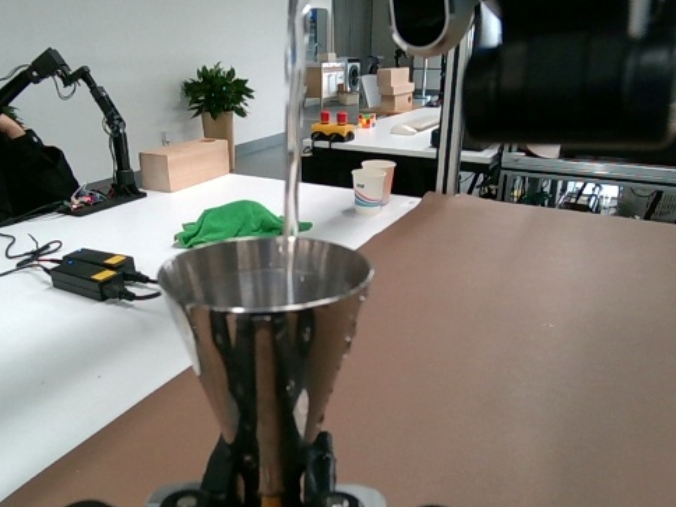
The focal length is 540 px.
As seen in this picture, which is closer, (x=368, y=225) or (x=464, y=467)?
(x=464, y=467)

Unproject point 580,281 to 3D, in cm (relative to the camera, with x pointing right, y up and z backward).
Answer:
(35.3, -4.1, -80.6)

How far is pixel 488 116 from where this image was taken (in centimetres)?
19.1

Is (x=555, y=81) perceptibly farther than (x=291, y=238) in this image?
Yes

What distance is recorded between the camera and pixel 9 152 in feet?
4.687

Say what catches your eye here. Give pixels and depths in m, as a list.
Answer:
- jigger (266, 333): 0.105 m
- thin stream (294, 90): 0.142 m

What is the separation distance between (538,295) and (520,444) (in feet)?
1.077

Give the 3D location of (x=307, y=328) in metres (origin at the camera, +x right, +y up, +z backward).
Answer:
(-0.006, -0.015, -0.108)

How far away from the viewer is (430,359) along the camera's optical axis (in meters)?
0.597

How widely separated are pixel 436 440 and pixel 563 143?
35.0 cm

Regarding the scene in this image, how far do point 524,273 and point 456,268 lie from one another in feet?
0.331

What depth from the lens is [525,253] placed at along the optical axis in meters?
0.910

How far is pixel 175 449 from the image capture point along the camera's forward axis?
1.469 ft

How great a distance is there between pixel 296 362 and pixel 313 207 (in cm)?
107.3

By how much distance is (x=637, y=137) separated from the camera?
172 millimetres

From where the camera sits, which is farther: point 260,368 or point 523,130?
point 523,130

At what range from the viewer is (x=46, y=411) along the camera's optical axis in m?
0.503

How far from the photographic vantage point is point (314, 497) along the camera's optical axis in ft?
0.395
